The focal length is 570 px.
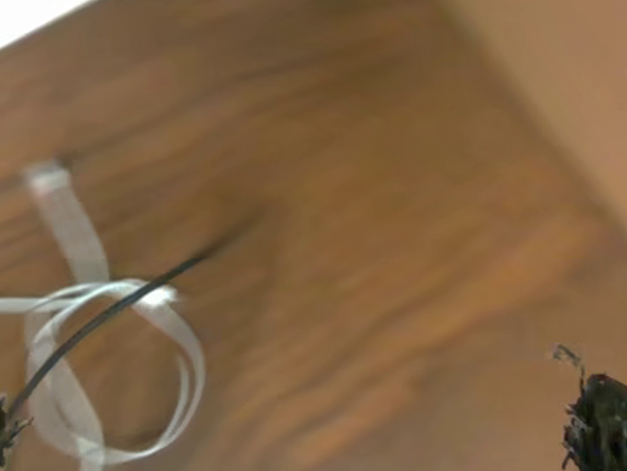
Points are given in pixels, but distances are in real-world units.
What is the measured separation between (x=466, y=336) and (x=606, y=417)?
0.952 feet

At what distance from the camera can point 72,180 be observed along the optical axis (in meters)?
0.374

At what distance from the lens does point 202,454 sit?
340mm

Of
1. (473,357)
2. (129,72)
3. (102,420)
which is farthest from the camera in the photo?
(129,72)

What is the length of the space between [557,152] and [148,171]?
279 mm

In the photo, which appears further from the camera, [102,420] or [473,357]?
[473,357]

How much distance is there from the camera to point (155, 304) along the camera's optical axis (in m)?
0.359

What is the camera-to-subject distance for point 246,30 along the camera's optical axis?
1.338 feet

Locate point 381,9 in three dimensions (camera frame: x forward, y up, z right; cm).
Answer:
(41.8, 16.4, 4.9)

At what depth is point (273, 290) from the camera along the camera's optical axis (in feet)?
1.200

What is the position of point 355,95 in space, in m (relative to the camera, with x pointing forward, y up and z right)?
(0.401, 0.098, 0.029)

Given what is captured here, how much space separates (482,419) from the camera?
0.356 meters

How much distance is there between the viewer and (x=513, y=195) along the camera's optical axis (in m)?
0.391

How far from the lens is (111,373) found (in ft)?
1.140

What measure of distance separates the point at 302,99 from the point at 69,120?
0.163m

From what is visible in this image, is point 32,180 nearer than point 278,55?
Yes

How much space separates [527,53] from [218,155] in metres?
0.220

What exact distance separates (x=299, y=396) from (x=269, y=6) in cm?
27.4

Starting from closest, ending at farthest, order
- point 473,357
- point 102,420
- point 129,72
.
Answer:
1. point 102,420
2. point 473,357
3. point 129,72

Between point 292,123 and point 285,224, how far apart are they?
0.071m

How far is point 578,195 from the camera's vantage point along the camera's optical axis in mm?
394

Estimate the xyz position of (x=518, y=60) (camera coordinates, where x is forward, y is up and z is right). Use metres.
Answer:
(0.408, 0.122, 0.143)
